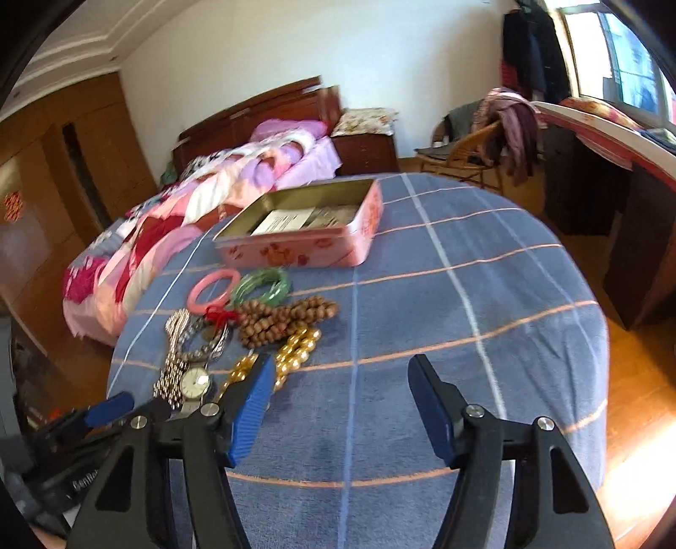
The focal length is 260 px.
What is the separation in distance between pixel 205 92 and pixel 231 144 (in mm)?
815

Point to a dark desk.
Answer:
(613, 178)

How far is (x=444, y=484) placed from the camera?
97mm

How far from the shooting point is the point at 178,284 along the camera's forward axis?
12.87 inches

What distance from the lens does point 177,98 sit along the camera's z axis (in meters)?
1.931

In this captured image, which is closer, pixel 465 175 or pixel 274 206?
pixel 274 206

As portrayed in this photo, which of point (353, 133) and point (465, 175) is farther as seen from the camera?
point (353, 133)

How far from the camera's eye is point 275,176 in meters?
1.119

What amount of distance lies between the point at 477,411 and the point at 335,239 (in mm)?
208

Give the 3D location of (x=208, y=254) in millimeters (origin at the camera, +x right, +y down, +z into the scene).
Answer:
(-209, -58, 369)

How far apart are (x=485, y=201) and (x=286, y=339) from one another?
304mm

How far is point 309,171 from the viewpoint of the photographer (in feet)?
4.708

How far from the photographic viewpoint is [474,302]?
189 mm

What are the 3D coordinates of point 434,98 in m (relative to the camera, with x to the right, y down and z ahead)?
(0.848, -1.740, 1.752)

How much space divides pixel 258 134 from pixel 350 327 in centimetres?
224.4

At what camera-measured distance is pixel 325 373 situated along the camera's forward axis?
0.586ft

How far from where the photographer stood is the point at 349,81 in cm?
178.1

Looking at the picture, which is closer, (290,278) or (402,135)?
(290,278)
